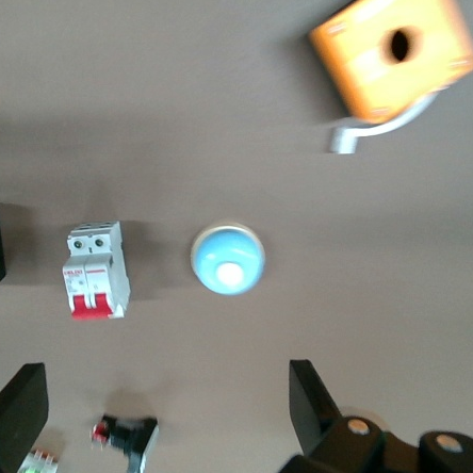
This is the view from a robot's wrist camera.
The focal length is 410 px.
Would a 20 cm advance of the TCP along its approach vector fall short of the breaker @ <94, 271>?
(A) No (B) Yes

(A) No

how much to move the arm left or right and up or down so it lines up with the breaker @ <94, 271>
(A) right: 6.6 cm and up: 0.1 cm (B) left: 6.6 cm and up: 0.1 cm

(B) left: 6.6 cm and up: 0.1 cm

